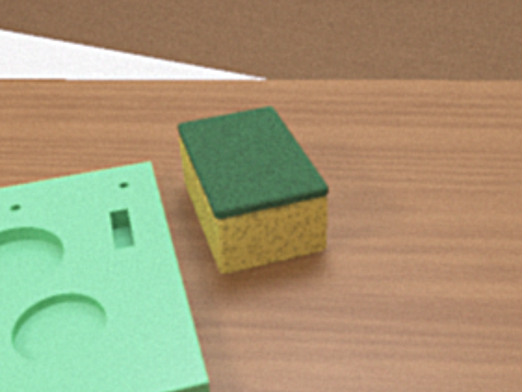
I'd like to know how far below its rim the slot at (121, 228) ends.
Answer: 12 mm
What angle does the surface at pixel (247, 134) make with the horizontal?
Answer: 0 deg
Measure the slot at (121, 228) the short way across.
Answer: 10 mm
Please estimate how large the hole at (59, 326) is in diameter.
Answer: 41 mm
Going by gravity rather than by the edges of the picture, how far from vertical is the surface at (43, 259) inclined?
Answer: 90 deg
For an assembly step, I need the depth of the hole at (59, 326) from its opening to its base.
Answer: 6 mm
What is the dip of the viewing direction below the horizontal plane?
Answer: 36 deg
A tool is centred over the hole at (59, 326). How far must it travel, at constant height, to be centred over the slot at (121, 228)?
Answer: 69 mm
